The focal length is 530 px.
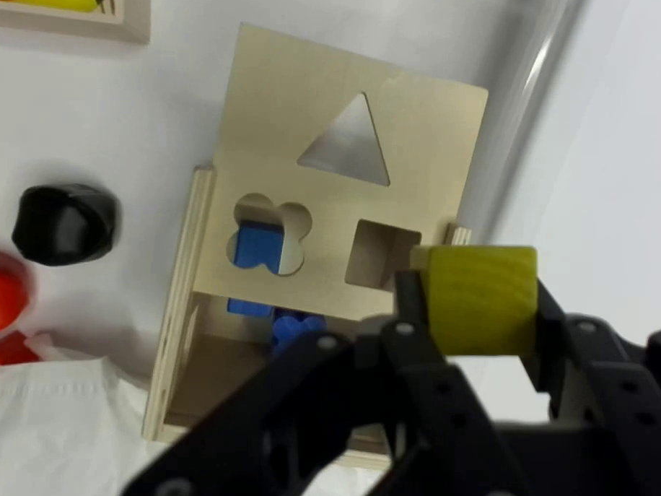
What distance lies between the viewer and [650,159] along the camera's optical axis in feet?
0.966

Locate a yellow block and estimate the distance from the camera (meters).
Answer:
[480, 302], 0.144 meters

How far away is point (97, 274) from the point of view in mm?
395

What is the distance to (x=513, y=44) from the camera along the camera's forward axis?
1.280ft

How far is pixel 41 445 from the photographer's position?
336 millimetres

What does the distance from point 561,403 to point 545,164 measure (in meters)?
0.197

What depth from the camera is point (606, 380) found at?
0.096 metres

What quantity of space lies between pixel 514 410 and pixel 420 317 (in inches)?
9.19

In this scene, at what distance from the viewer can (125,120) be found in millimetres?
377

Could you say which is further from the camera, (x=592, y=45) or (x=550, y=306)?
(x=592, y=45)

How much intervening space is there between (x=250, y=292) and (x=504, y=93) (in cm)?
19.9

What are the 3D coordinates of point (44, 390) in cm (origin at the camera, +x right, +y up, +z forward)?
(-17.4, -8.7, 33.7)

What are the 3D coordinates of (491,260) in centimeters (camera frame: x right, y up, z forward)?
(4.5, -0.3, 14.5)

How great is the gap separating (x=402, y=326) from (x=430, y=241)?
6.32 inches

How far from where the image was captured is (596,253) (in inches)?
11.91

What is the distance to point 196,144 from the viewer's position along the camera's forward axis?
0.384 m

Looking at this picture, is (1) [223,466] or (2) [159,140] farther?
(2) [159,140]
